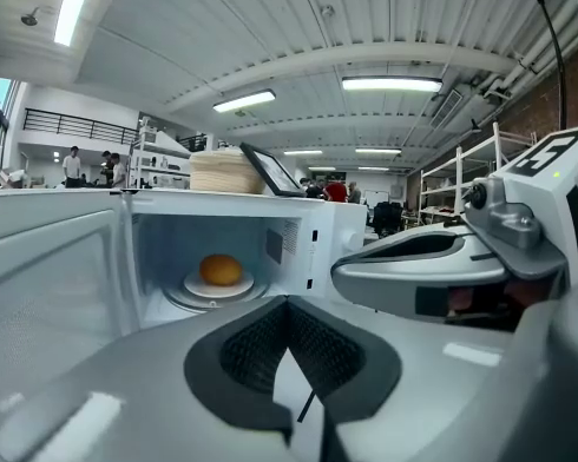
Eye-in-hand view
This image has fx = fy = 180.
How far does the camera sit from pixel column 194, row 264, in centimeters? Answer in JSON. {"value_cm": 47.9}
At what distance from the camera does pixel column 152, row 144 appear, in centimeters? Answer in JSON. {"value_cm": 235.2}
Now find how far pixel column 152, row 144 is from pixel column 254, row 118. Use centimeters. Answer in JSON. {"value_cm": 205.3}
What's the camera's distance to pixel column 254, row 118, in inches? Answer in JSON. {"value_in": 128.4}
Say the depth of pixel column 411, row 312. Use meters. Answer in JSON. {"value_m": 0.086}
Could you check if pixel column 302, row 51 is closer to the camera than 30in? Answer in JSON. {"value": false}
